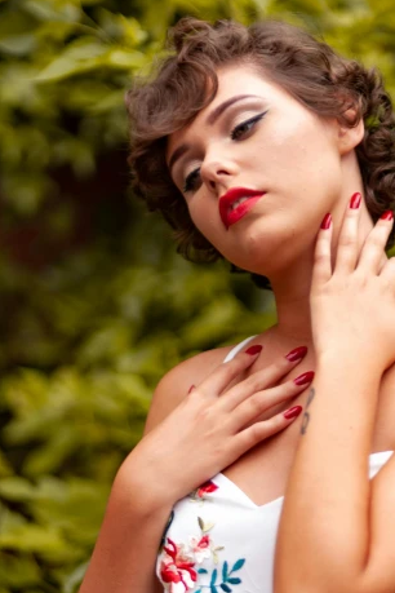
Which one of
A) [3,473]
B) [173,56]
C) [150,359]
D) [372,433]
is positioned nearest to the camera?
[372,433]

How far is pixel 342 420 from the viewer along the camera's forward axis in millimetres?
1064

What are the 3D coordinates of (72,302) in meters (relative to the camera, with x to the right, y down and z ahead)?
(-0.41, 0.02, 3.39)

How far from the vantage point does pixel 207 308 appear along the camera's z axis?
2.54 m

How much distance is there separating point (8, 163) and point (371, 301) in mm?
2347

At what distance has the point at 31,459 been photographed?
2924mm

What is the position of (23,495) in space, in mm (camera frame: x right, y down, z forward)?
(-413, 474, 2428)

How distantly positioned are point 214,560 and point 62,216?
2.49m

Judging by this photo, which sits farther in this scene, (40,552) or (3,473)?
(3,473)

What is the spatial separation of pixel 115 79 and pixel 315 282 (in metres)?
1.57

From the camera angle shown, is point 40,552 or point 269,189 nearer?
point 269,189

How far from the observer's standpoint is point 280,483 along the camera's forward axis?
1.19m

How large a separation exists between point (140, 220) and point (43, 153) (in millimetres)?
397

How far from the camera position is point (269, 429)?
1.24 metres

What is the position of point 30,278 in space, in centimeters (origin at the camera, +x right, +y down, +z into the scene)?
(-58, -6, 355)

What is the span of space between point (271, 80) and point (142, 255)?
193 centimetres

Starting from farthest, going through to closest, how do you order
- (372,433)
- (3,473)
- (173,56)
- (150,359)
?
(3,473) > (150,359) > (173,56) > (372,433)

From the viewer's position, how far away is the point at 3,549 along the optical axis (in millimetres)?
2863

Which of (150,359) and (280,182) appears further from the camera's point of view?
(150,359)

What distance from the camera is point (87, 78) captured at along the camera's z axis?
9.52 ft

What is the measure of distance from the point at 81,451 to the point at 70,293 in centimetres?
65

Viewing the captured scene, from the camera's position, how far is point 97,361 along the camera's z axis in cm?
302

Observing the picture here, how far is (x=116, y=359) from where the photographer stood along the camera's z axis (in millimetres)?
2784
